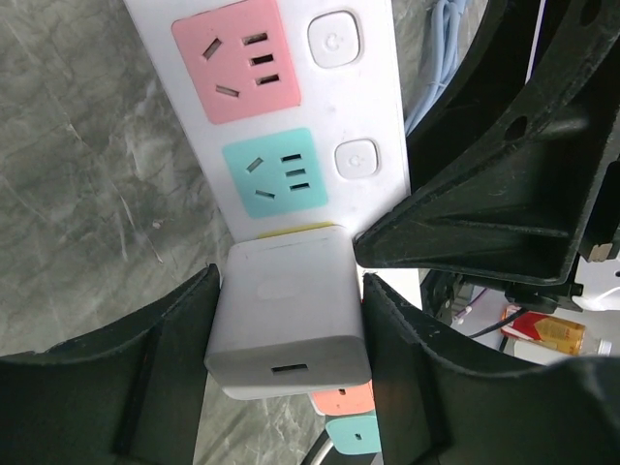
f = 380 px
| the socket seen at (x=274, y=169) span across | 32 mm |
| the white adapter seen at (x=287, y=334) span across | 49 mm |
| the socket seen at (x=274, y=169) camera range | 138 mm |
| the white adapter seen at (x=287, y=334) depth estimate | 117 mm |
